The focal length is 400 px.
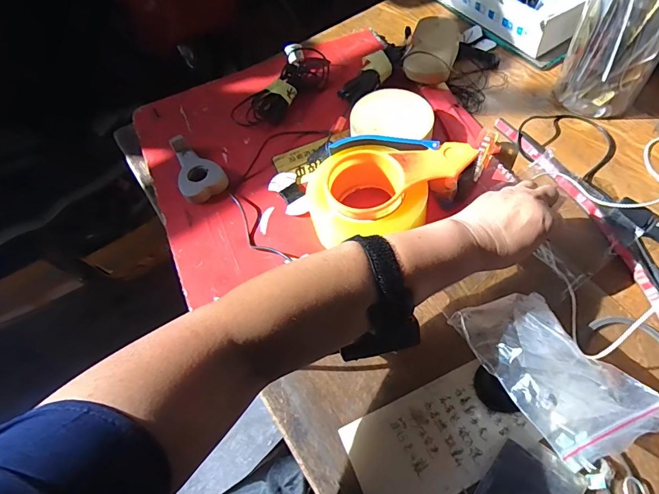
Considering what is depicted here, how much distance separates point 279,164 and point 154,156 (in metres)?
0.172

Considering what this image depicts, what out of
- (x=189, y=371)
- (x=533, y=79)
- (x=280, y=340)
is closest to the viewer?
(x=189, y=371)

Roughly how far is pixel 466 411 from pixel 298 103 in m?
0.425

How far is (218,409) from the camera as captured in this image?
0.783 ft

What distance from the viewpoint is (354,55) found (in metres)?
0.586

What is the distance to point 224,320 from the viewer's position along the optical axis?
0.238m

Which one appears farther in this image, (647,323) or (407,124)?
(407,124)

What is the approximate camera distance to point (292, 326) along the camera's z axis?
0.250 m

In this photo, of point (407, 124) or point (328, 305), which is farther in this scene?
point (407, 124)

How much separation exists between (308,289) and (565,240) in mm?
298

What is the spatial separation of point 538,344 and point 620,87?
0.361m

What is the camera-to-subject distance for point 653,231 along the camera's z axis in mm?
377

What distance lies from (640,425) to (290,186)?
0.387 metres

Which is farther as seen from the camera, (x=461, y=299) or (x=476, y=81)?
(x=476, y=81)

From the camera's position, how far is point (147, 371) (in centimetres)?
21.2

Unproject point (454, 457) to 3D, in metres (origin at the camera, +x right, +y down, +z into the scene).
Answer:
(0.103, 0.172, 0.316)

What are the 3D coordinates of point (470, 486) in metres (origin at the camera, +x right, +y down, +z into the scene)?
(0.111, 0.188, 0.304)

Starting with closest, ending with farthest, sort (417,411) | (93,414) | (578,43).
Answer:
(93,414)
(417,411)
(578,43)

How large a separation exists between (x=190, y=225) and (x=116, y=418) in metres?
0.294

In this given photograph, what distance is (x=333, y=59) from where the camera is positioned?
1.896 feet

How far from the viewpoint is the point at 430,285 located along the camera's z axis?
0.303m

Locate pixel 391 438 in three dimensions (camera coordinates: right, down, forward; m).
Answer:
(0.052, 0.160, 0.328)

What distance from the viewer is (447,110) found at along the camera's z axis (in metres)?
0.500
